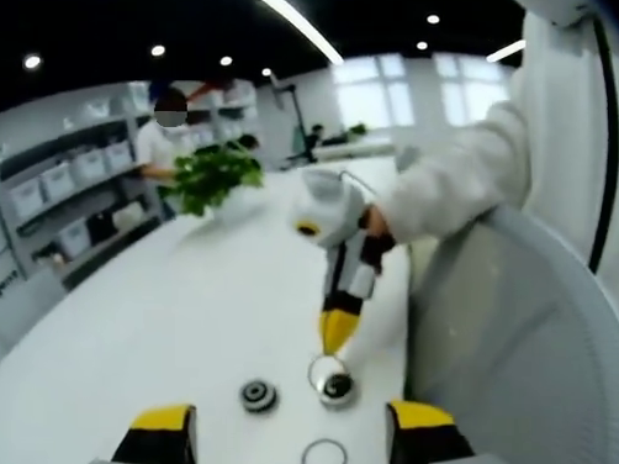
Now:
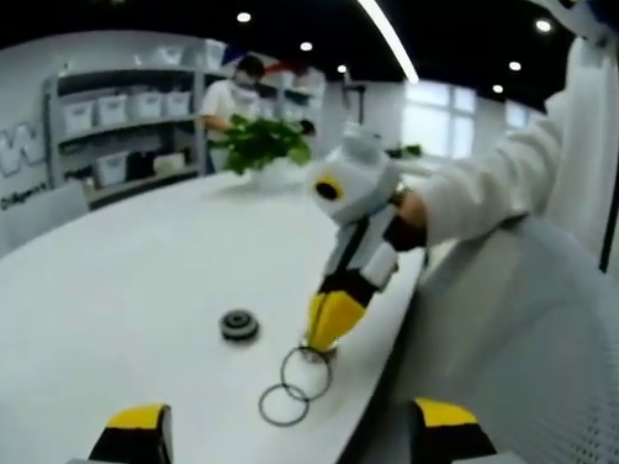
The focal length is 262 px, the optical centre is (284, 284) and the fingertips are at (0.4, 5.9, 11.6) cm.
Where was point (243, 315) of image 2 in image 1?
[258, 385]
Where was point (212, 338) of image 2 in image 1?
[237, 414]
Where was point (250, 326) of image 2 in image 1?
[268, 395]
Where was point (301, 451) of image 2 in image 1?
out of view
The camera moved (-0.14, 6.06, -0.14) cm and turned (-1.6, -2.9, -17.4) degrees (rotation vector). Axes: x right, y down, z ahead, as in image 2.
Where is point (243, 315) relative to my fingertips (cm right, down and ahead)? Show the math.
Match in image 1: (258, 385)
Lens distortion: too large to triangulate
Estimated depth ≈ 29.2 cm
Right of the camera = (x - centre x) · depth / focal length = (243 - 284) · 29.2 / 262 = -4.6 cm
Down from the camera = (y - centre y) · depth / focal length = (315 - 284) · 29.2 / 262 = 3.5 cm
From the fingertips = (right, down, depth) - fingertips = (-4.6, 3.5, 29.2) - (0.4, 5.9, 11.6) = (-5.0, -2.4, 17.6) cm
Between the fingers? no
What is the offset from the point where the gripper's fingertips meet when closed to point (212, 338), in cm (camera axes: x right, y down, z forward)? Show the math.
Match in image 1: (237, 414)
Lens distortion: too large to triangulate
Estimated depth ≈ 28.7 cm
Right of the camera ≈ -8.2 cm
Down from the camera ≈ 6.1 cm
From the fingertips = (right, down, depth) - fingertips = (-8.2, 6.1, 28.7) - (0.4, 5.9, 11.6) = (-8.6, 0.2, 17.1) cm
Between the fingers? no
